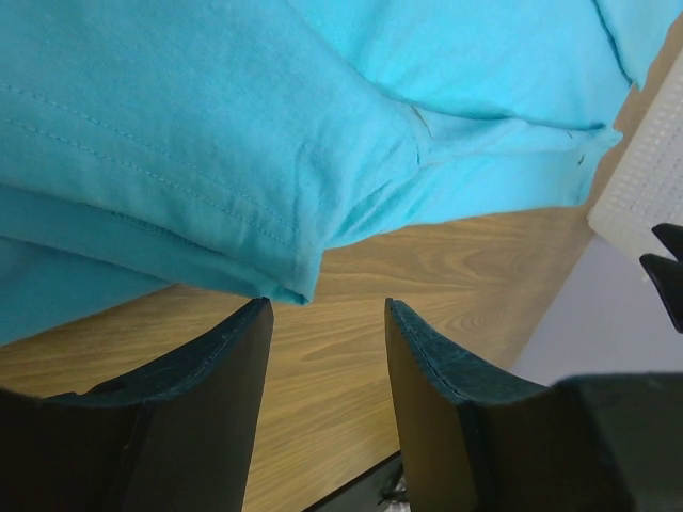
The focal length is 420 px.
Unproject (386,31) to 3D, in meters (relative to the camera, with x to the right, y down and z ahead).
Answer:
(0.015, -0.082, 0.147)

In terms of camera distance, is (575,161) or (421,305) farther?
(575,161)

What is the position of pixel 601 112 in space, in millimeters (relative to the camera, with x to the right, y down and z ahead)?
(242, -141, 389)

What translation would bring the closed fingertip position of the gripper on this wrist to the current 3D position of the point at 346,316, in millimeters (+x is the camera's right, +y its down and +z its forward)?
(7, 15, 93)

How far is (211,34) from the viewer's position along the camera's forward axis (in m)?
0.097

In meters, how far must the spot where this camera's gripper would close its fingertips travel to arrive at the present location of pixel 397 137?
0.067

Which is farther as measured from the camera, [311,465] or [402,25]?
[311,465]

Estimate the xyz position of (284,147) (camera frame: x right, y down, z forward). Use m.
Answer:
(-0.018, -0.035, 0.126)

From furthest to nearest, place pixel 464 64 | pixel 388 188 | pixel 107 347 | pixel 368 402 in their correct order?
pixel 368 402 → pixel 464 64 → pixel 388 188 → pixel 107 347

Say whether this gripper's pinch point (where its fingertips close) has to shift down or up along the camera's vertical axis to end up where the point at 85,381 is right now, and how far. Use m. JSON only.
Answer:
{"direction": "down", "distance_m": 0.024}

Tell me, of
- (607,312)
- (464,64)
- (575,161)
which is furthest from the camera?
(607,312)

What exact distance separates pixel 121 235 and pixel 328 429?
24.2 cm

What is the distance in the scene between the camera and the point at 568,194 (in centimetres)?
43.9

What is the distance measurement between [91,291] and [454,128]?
16.6 centimetres

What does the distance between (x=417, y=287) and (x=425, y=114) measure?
14.3 centimetres

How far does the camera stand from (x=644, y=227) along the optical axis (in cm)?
53.7

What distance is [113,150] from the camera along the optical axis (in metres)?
0.097

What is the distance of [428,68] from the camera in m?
0.173

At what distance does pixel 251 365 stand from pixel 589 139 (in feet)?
1.332

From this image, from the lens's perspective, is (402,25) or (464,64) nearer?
(402,25)

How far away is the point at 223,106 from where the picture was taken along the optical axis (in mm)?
108

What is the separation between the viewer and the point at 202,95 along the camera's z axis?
0.103 meters

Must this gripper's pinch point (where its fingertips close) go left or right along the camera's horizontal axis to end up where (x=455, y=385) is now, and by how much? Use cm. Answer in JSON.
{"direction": "right", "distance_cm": 2.5}

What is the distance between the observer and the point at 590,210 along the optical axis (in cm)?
59.1

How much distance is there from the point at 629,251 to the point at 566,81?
36.4cm

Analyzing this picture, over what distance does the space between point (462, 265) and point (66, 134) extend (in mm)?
294

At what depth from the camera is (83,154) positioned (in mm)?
93
